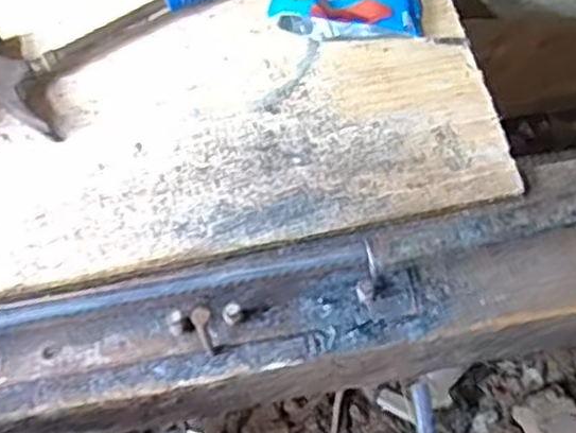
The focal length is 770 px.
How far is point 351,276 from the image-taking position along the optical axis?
1.632 feet

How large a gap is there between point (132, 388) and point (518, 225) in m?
0.250

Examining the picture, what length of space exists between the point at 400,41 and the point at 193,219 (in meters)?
0.204

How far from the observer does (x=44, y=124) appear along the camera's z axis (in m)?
0.545

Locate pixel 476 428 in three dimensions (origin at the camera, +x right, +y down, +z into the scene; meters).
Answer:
(0.309, 0.341, 1.299)

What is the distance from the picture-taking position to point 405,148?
529 millimetres

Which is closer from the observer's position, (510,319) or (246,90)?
(510,319)

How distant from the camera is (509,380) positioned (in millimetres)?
1311

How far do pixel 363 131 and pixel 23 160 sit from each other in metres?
0.235

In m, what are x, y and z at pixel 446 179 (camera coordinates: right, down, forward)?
(0.107, -0.025, 0.520)

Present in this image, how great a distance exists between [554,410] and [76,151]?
93.8 centimetres

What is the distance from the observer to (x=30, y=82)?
557mm

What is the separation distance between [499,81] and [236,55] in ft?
2.997

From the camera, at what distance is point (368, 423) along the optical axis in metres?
1.322

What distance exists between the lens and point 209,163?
0.528m

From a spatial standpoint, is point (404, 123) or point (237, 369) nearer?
point (237, 369)

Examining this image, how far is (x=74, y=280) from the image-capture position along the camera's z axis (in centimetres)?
49.7

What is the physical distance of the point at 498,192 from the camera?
52.0 cm

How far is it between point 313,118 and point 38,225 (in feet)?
0.648

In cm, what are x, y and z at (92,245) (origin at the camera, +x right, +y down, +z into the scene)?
(-12.5, 1.7, 50.5)
